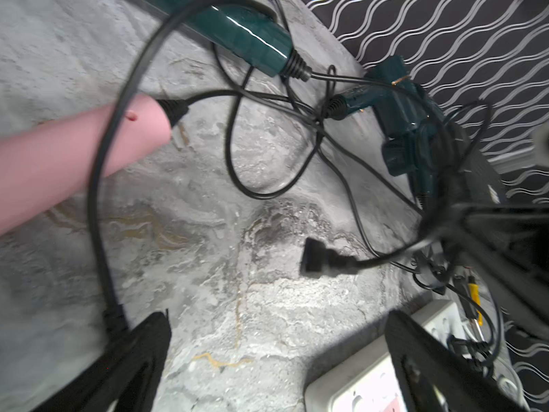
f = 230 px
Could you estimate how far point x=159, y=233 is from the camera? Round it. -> 6 in.
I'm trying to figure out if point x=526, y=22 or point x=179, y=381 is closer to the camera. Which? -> Point x=179, y=381, by the look of it.
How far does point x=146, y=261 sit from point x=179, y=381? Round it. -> Around 3 in.
